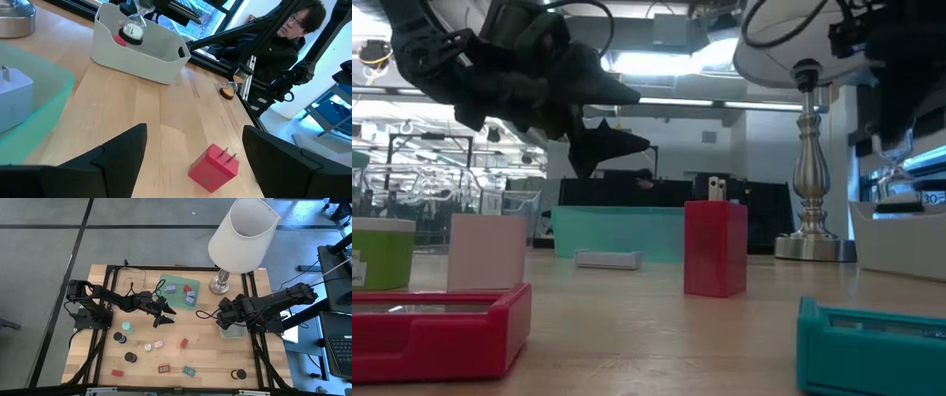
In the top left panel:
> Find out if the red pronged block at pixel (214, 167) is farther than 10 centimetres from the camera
Yes
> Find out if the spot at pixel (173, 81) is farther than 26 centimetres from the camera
Yes
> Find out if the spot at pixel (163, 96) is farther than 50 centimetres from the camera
No
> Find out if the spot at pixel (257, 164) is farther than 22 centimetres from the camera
No
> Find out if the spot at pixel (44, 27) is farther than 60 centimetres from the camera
No
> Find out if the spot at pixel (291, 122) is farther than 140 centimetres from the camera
Yes
